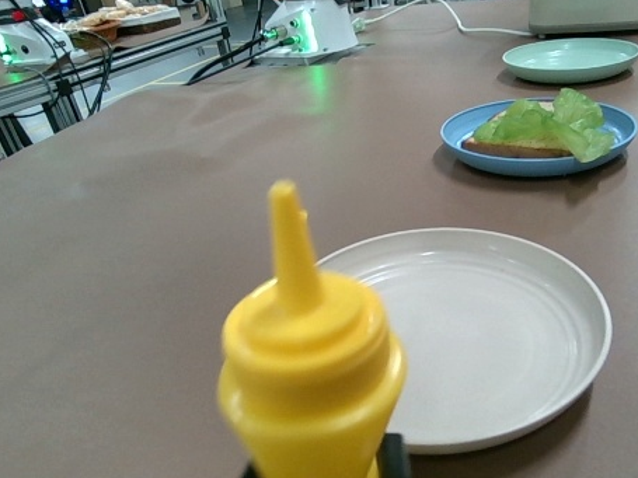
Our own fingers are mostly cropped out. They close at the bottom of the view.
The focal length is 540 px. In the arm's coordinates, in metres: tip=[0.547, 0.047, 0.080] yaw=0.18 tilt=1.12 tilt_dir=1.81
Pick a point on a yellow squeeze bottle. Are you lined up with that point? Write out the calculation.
Yellow squeeze bottle: at (313, 373)
Going straight down, the gripper lands at: (335, 464)
Error right in the image ≈ 0.007 m (measured parallel to the ground, though from here the point appears left of the landing spot)
Error up in the image ≈ -0.027 m (measured parallel to the ground, though from here the point appears above the landing spot)
Image right, in the arm's axes = (cos(yaw), sin(yaw)) = (cos(0.18), sin(0.18)) = (0.984, 0.179)
Image up, in the arm's axes = (-sin(yaw), cos(yaw)) = (-0.179, 0.984)
Move = error right · image right + error up · image up = 0.007 · (0.984, 0.179) + (-0.027) · (-0.179, 0.984) = (0.012, -0.025) m
Target = tip + move = (0.547, 0.047) + (0.012, -0.025) = (0.559, 0.022) m
Distance to move = √(0.012² + (-0.025)²) = 0.028 m
Lined up (within 0.02 m)? 0.028 ≥ 0.02, so no
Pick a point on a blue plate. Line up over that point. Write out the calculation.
Blue plate: at (537, 166)
Going straight down, the gripper lands at: (335, 464)
Error right in the image ≈ 0.160 m
Error up in the image ≈ 0.358 m
Image right, in the arm's axes = (cos(yaw), sin(yaw)) = (cos(0.18), sin(0.18)) = (0.984, 0.179)
Image up, in the arm's axes = (-sin(yaw), cos(yaw)) = (-0.179, 0.984)
Move = error right · image right + error up · image up = 0.160 · (0.984, 0.179) + 0.358 · (-0.179, 0.984) = (0.093, 0.381) m
Target = tip + move = (0.547, 0.047) + (0.093, 0.381) = (0.640, 0.428) m
Distance to move = √(0.093² + 0.381²) = 0.392 m
Lined up to begin with (within 0.02 m)? 0.392 ≥ 0.02, so no
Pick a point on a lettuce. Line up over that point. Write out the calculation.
Lettuce: at (571, 128)
Going straight down, the gripper lands at: (335, 464)
Error right in the image ≈ 0.199 m
Error up in the image ≈ 0.388 m
Image right, in the arm's axes = (cos(yaw), sin(yaw)) = (cos(0.18), sin(0.18)) = (0.984, 0.179)
Image up, in the arm's axes = (-sin(yaw), cos(yaw)) = (-0.179, 0.984)
Move = error right · image right + error up · image up = 0.199 · (0.984, 0.179) + 0.388 · (-0.179, 0.984) = (0.126, 0.417) m
Target = tip + move = (0.547, 0.047) + (0.126, 0.417) = (0.673, 0.464) m
Distance to move = √(0.126² + 0.417²) = 0.436 m
Lined up to begin with (within 0.02 m)? 0.436 ≥ 0.02, so no
